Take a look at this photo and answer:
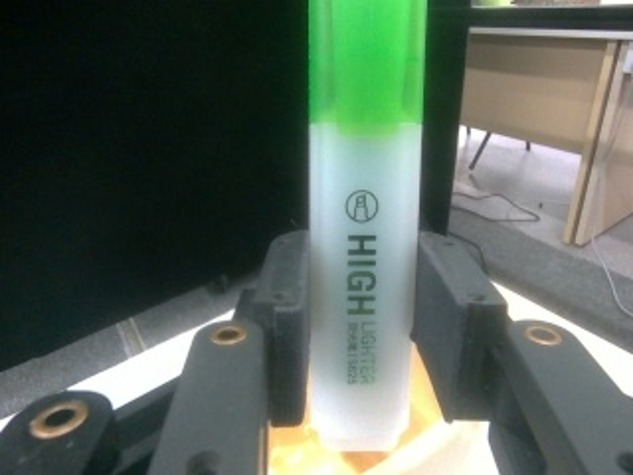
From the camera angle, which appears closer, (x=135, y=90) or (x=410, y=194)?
(x=410, y=194)

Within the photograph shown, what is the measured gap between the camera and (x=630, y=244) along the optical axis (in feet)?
5.15

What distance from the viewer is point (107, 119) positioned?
73.8 cm

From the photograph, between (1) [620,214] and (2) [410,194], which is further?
(1) [620,214]

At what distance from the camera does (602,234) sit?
1637mm

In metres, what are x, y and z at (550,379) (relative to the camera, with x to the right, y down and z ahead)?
(0.033, 0.020, 0.060)

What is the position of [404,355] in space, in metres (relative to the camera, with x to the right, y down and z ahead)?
(0.021, 0.027, 0.100)

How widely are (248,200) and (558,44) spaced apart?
46.95 inches

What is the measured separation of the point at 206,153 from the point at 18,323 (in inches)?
18.16

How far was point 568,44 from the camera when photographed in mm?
1371

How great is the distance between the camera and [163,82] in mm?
769

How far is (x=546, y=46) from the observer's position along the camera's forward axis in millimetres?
1435

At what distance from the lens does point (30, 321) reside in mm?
785

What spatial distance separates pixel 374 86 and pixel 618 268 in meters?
1.73

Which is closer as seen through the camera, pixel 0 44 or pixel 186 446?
pixel 186 446

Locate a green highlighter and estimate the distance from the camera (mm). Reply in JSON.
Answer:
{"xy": [364, 198], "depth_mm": 90}

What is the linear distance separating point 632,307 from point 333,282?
5.111 feet

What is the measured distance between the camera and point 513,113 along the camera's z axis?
164.9 cm
